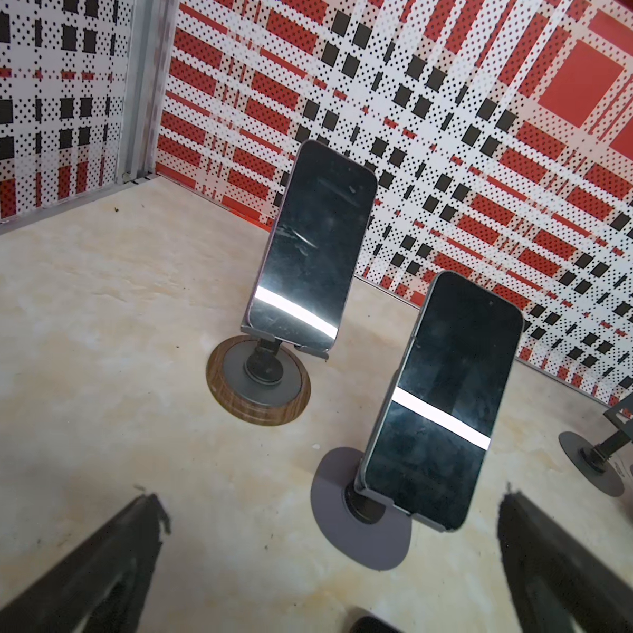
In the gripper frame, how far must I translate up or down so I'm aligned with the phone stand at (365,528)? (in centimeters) 15.8 down
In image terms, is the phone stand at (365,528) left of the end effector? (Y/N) N.
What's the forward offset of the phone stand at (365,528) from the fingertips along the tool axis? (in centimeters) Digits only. 10.3
